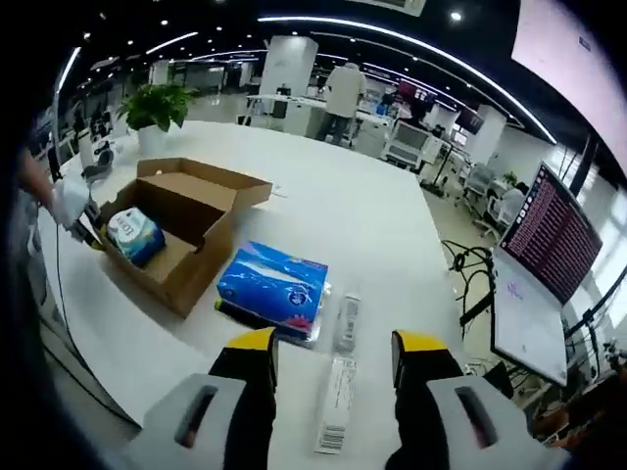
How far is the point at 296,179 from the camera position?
1.980ft

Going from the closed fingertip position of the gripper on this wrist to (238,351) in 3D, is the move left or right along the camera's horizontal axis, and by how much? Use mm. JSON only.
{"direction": "left", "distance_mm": 54}

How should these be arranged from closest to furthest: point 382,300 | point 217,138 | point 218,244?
1. point 218,244
2. point 382,300
3. point 217,138

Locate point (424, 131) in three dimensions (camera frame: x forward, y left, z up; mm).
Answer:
(1964, -1097, 1238)

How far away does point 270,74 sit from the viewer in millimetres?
3944

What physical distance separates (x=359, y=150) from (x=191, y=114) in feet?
13.550

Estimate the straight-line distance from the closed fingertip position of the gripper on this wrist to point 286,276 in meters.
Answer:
0.153

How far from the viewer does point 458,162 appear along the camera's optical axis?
9.673 ft

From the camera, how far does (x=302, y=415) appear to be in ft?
0.601

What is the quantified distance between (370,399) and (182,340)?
271 mm

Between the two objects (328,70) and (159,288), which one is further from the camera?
(328,70)

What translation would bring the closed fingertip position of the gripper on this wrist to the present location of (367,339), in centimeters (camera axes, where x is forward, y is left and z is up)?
(16.1, -4.8, -9.9)

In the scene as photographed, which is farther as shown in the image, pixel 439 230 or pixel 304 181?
pixel 439 230

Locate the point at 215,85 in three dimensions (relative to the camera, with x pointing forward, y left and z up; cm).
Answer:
(384.1, 314.7, 423.1)

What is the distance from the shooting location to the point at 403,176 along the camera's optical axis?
892 mm

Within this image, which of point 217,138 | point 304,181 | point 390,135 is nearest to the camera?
point 304,181

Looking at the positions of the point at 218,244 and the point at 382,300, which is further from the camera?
the point at 382,300

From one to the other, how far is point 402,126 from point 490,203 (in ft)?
6.081

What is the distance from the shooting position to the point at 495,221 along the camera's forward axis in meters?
2.446

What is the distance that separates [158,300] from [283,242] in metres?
0.261

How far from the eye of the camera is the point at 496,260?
0.342 m

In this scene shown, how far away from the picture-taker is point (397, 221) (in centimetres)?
56.6

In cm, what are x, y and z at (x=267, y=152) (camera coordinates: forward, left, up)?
(73.1, 23.9, 33.9)

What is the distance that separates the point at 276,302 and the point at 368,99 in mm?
5579

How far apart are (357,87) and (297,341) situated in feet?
8.739

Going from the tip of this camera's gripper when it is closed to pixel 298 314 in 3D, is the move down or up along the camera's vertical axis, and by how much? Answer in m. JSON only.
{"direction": "down", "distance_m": 0.037}

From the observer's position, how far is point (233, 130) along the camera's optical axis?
0.890 meters
